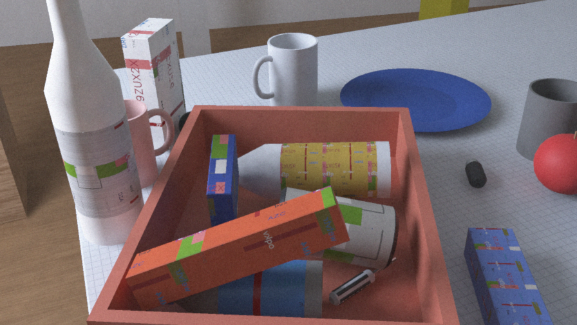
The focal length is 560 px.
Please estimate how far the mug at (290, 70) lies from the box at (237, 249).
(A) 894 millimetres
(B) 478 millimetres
B

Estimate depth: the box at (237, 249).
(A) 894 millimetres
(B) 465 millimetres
B

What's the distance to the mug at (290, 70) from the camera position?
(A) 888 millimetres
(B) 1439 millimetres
A

